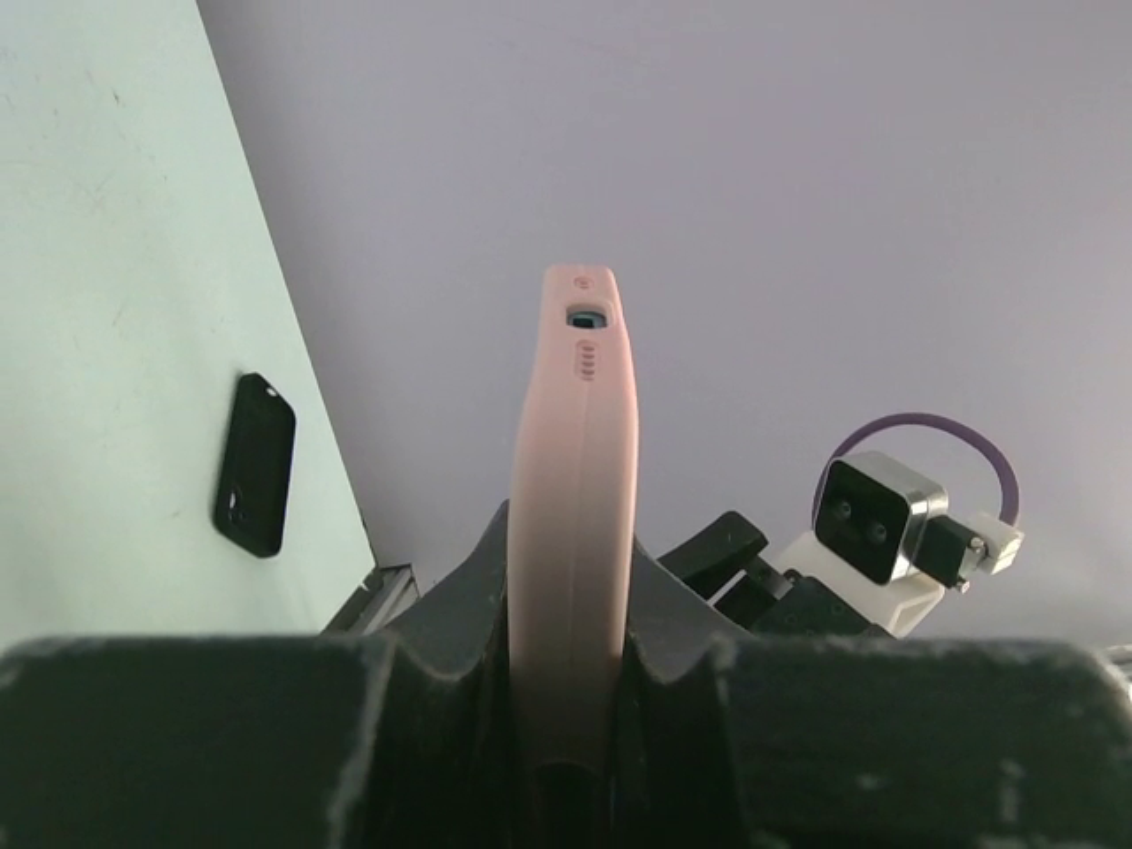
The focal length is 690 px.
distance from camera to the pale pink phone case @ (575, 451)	75 millimeters
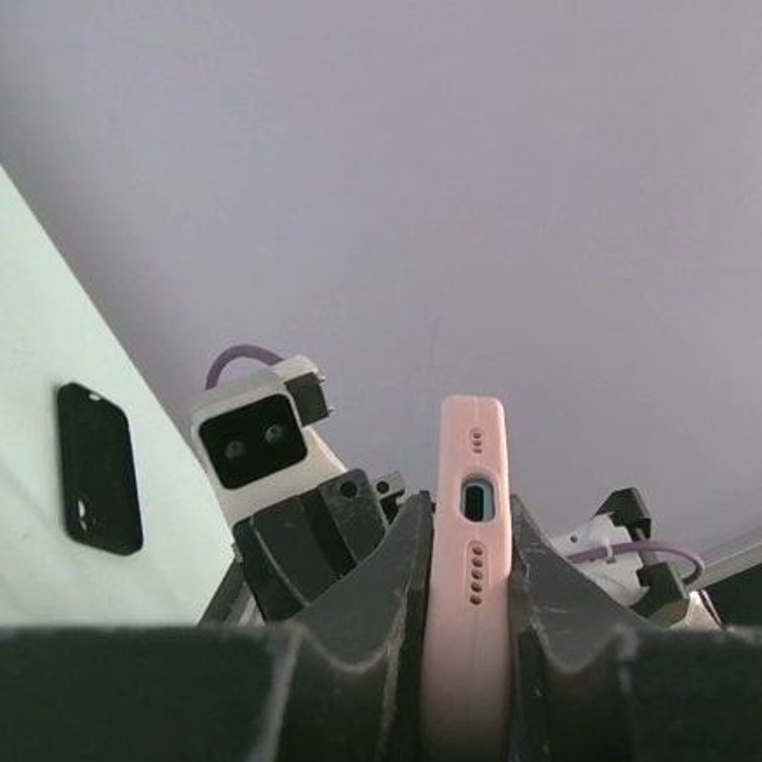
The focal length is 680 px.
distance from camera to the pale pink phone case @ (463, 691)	85 millimeters
